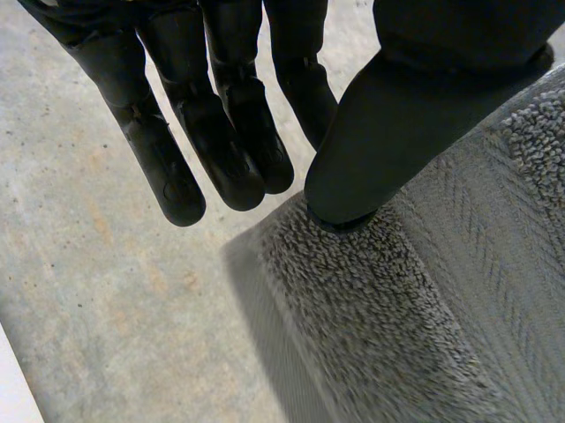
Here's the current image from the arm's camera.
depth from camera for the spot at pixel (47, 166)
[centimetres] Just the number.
70
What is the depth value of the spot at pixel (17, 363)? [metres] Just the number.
0.60
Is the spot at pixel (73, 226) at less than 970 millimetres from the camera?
yes
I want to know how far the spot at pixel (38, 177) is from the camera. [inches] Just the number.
27
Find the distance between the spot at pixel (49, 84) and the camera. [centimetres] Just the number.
73
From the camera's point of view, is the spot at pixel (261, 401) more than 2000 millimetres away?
no
